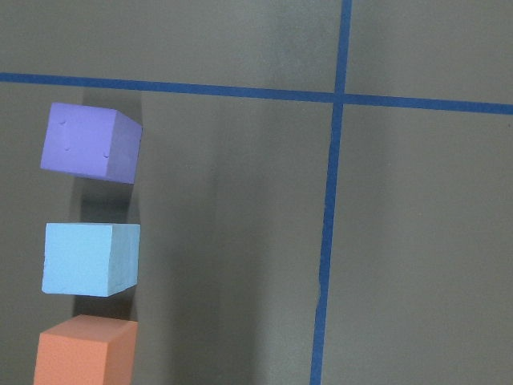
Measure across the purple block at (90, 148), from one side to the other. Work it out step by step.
Physical size ≈ 6.2 cm
Edge pixels: (86, 177), (97, 108)
Apparent size = √((97 - 86)² + (177 - 108)²) = 70 px
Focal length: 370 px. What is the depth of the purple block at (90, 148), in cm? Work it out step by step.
Depth = focal length · physical size / apparent size = 370 · 6.2 / 70 = 32.8 cm
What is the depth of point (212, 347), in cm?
36.2
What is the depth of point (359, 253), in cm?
35.9
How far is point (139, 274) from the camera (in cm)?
37.3
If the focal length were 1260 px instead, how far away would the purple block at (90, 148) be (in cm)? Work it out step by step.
Depth = focal length · physical size / apparent size = 1260 · 6.2 / 70 = 111.6 cm
